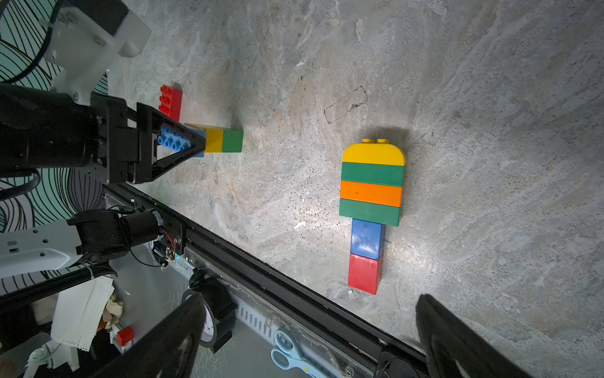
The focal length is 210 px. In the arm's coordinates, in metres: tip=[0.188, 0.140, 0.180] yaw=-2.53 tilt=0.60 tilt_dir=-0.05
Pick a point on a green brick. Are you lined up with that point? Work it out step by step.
Green brick: pixel (368, 211)
Going straight down, the gripper lands at: (375, 224)
Error right in the image ≈ -0.008 m
Error up in the image ≈ 0.012 m
Image right, in the arm's axes = (cos(yaw), sin(yaw)) = (cos(-2.53), sin(-2.53)) = (-0.819, -0.574)
Image up, in the arm's axes = (-sin(yaw), cos(yaw)) = (0.574, -0.819)
Move = error right * image right + error up * image up = -0.008 * (-0.819, -0.574) + 0.012 * (0.574, -0.819) = (0.013, -0.005) m
Target = tip + move = (0.188, 0.140) + (0.013, -0.005) = (0.201, 0.135) m
Distance to move = sqrt(0.013^2 + (-0.005)^2) = 0.014 m
Lined up (within 0.02 m)? 0.014 < 0.02, so yes
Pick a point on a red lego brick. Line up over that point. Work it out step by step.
Red lego brick: pixel (363, 271)
Going straight down, the gripper lands at: (375, 224)
Error right in the image ≈ -0.011 m
Error up in the image ≈ -0.052 m
Image right, in the arm's axes = (cos(yaw), sin(yaw)) = (cos(-2.53), sin(-2.53)) = (-0.819, -0.574)
Image up, in the arm's axes = (-sin(yaw), cos(yaw)) = (0.574, -0.819)
Move = error right * image right + error up * image up = -0.011 * (-0.819, -0.574) + (-0.052) * (0.574, -0.819) = (-0.021, 0.049) m
Target = tip + move = (0.188, 0.140) + (-0.021, 0.049) = (0.167, 0.189) m
Distance to move = sqrt((-0.021)^2 + 0.049^2) = 0.053 m
Lined up already (within 0.02 m)? 0.053 >= 0.02, so no
